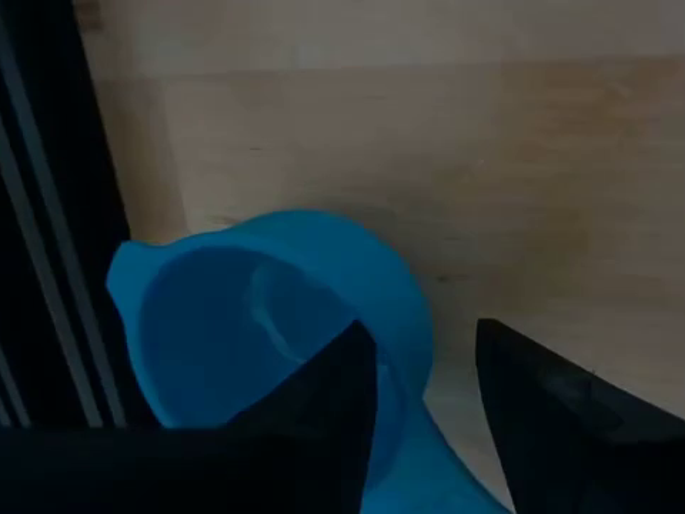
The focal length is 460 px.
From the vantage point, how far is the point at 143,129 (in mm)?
155

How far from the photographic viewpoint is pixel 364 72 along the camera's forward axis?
116 mm

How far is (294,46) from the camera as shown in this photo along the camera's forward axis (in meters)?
0.122

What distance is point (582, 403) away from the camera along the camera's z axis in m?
0.063

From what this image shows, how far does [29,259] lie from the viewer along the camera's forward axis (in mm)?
178

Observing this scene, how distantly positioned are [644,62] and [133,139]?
147 mm

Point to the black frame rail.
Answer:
[16, 214]

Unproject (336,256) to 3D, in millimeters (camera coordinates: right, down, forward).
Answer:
(-1, 0, 105)

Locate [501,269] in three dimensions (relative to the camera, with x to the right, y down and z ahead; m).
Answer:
(0.042, 0.003, 0.118)

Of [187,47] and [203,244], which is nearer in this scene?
[203,244]

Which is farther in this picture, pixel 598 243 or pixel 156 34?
pixel 156 34

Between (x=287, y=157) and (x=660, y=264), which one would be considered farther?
(x=287, y=157)

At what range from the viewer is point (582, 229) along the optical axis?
0.345 ft

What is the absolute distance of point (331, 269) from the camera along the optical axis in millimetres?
101

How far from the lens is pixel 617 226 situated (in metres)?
0.101

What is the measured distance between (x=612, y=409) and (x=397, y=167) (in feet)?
0.257

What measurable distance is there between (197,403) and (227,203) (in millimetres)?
61

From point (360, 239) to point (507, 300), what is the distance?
0.043m
